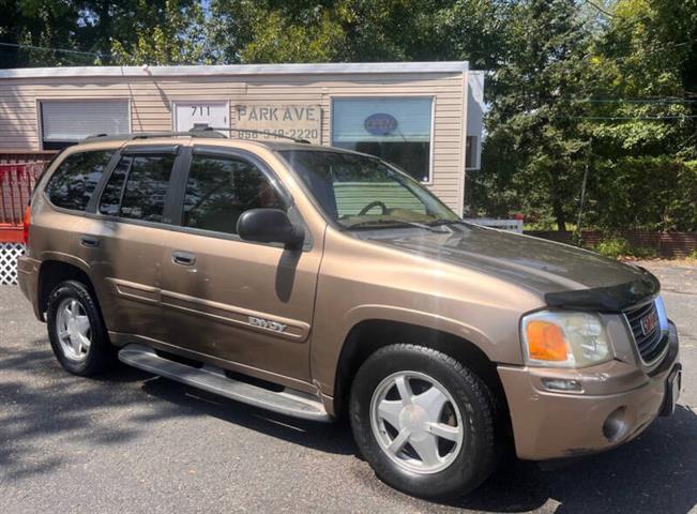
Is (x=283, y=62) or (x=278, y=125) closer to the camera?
(x=278, y=125)

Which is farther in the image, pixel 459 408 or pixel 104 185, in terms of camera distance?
pixel 104 185

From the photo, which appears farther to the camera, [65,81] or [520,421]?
[65,81]

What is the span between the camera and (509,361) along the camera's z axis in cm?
272

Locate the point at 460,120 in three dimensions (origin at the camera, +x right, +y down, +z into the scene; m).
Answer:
(1.84, -2.23, 9.98)

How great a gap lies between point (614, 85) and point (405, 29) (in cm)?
684

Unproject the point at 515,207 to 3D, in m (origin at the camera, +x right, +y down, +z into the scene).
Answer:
(4.66, -1.39, 17.02)

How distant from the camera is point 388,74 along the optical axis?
32.6ft

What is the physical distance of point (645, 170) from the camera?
532 inches

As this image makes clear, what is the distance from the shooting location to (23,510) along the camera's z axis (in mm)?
2957

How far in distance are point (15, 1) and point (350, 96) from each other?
17101mm

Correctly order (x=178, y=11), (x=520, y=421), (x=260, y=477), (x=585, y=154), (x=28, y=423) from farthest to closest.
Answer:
(x=178, y=11) > (x=585, y=154) > (x=28, y=423) > (x=260, y=477) > (x=520, y=421)

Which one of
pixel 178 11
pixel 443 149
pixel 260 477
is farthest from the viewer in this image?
pixel 178 11

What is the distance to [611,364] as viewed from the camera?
272cm

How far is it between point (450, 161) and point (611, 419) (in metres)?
7.85

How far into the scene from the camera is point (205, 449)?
362 cm

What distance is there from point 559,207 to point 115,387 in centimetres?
1283

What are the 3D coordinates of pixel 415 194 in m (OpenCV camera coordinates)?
(0.49, -0.45, 4.42)

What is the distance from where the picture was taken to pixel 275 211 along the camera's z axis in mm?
3363

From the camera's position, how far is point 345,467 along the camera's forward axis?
3441 mm

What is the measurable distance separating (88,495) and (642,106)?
18.7 meters

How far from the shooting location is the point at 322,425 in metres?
4.00

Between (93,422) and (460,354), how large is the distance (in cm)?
252
